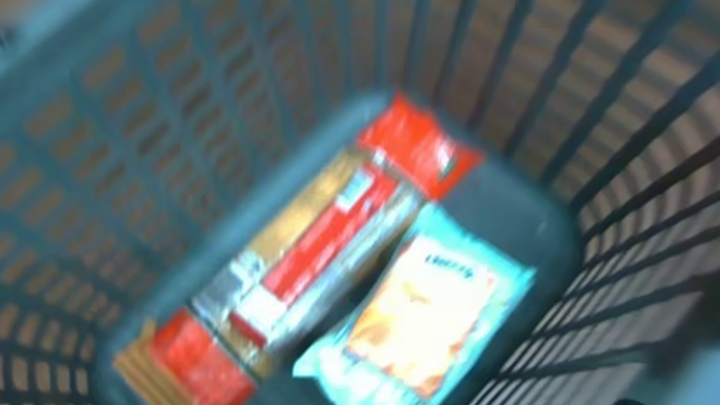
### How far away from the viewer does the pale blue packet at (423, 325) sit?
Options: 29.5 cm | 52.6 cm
29.5 cm

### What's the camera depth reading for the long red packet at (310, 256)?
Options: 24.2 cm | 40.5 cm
40.5 cm

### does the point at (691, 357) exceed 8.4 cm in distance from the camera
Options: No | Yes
Yes

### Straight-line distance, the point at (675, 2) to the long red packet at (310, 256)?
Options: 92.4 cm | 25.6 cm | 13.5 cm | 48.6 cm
25.6 cm

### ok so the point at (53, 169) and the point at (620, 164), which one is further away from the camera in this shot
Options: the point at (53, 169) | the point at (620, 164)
the point at (620, 164)

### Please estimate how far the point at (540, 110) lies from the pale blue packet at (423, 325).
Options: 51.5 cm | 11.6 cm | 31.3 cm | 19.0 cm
19.0 cm

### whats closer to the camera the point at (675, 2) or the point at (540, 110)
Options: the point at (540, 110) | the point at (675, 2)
the point at (675, 2)

